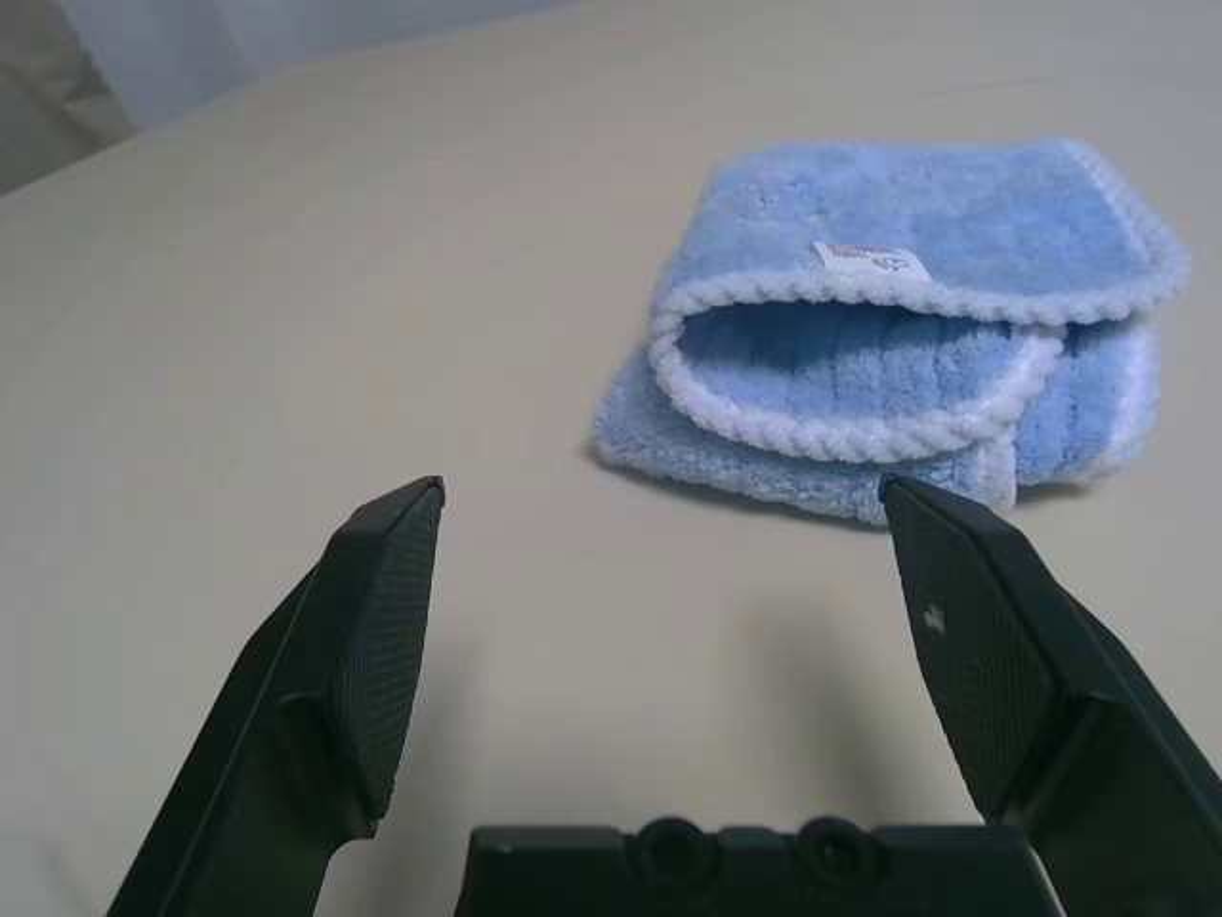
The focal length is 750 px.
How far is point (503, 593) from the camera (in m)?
0.210
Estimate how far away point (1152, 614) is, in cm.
16.2
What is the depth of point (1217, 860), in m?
0.063
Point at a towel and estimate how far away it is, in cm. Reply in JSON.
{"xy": [944, 344], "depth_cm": 17.3}
